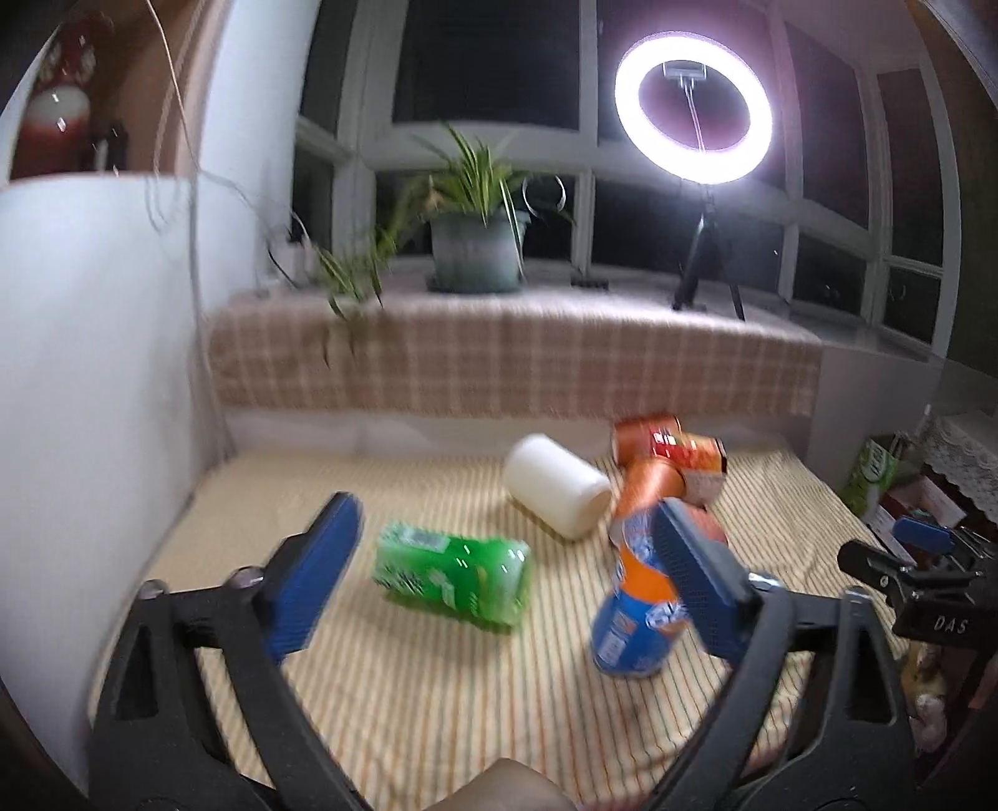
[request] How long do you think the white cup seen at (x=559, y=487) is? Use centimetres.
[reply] It's about 11.4 centimetres long.
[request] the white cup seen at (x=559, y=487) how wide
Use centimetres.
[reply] About 7.4 centimetres, judging by the image.
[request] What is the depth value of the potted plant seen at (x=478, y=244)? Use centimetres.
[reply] About 49.0 centimetres.
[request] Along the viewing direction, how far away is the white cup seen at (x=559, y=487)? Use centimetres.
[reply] It's about 34.4 centimetres away.
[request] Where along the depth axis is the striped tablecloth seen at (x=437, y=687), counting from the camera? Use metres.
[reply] That's 0.207 metres.
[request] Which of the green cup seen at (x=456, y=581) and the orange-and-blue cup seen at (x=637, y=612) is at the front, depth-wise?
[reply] The closer one is the orange-and-blue cup.
